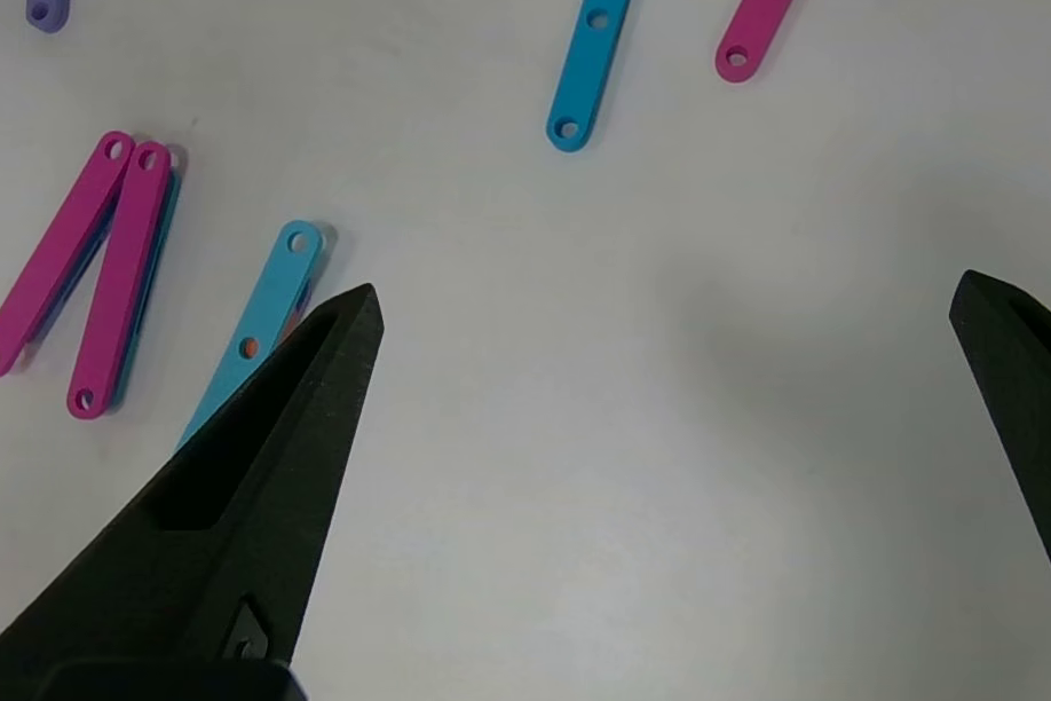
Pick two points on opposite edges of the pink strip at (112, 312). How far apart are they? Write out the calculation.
Physical span ≈ 12.8 cm
Opposite edges: (85, 418), (156, 143)
Span in the image = √((156 - 85)² + (418 - 143)²) = 284 px
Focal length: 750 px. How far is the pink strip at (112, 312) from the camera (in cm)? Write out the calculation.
Depth = focal length · physical span / span in the image = 750 · 12.8 / 284 = 33.8 cm
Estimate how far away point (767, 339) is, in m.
0.290
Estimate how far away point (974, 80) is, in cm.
29.2
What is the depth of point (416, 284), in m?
0.320
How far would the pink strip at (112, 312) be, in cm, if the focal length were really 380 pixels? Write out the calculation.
Depth = focal length · physical span / span in the image = 380 · 12.8 / 284 = 17.1 cm
